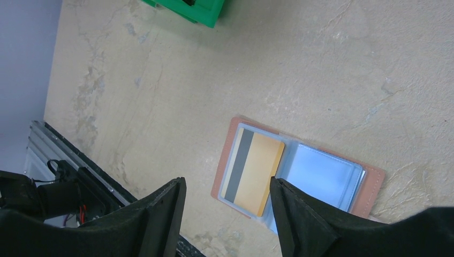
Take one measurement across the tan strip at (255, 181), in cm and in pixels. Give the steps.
True span ≈ 8.4 cm
Edge pixels: (246, 209), (270, 137)
Apparent span = sqrt((270 - 246)^2 + (209 - 137)^2) = 76 px
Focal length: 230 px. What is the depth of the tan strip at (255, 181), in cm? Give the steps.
Depth = focal length * true span / apparent span = 230 * 8.4 / 76 = 25.4 cm
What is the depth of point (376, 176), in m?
0.20
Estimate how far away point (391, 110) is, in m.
0.20
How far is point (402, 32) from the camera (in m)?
0.19
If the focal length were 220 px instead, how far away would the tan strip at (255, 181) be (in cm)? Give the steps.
Depth = focal length * true span / apparent span = 220 * 8.4 / 76 = 24.3 cm
